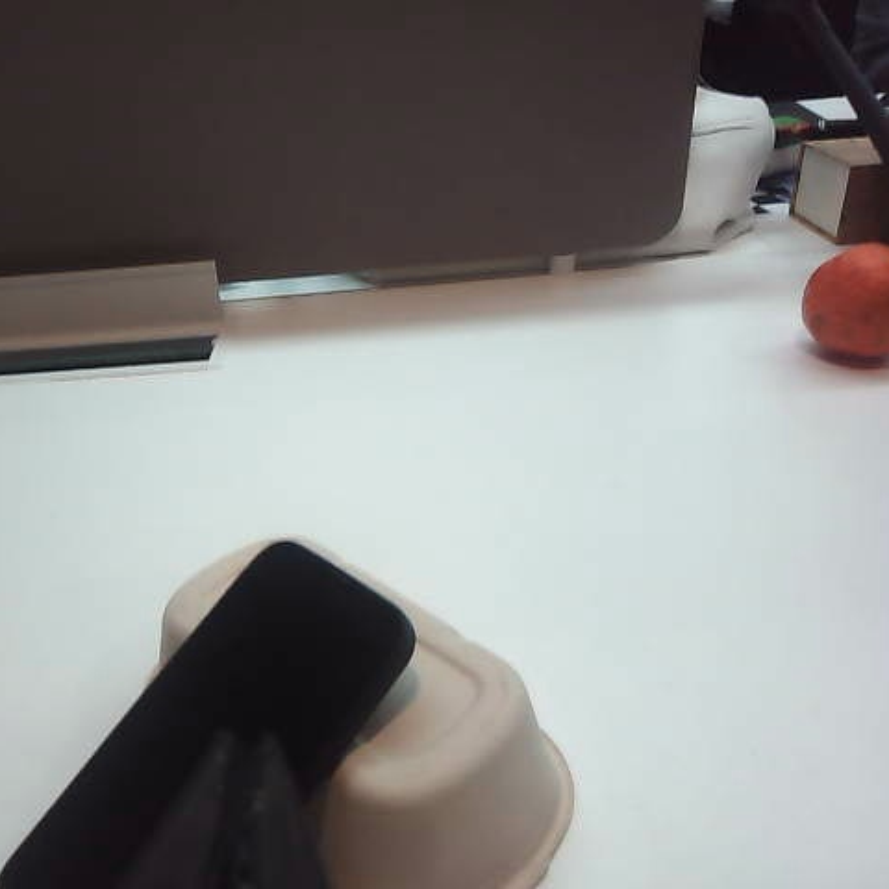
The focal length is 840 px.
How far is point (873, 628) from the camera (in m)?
0.378
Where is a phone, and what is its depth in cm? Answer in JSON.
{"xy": [263, 695], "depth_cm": 29.2}
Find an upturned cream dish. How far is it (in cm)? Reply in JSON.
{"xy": [456, 743], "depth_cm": 27.9}
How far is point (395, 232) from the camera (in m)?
0.787
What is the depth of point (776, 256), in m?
0.797
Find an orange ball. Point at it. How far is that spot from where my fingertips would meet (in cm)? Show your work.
Where the fingertips would meet: at (248, 769), depth: about 9.6 cm
Orange ball: at (858, 302), depth: about 57.0 cm
Forward = object depth - fingertip depth = 57.0 - 9.6 = 47.4 cm
Right of the fingertips: about 36.7 cm
Down from the fingertips: about -13.1 cm
Total distance = sqrt(forward^2 + right^2 + down^2) = sqrt(47.4^2 + 36.7^2 + (-13.1)^2) = 61.4 cm
